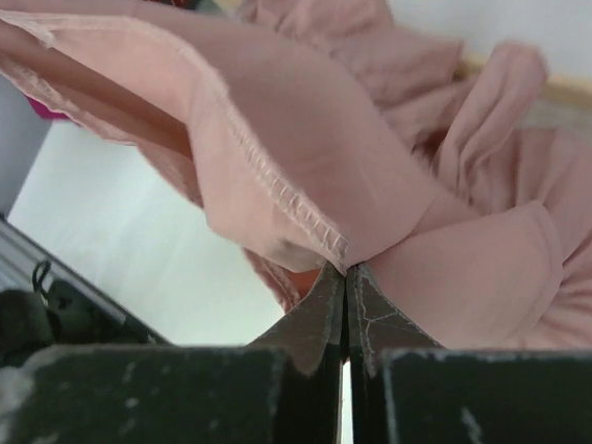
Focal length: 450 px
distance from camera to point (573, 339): 367mm
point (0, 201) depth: 830mm
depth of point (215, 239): 600mm
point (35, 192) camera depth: 777mm
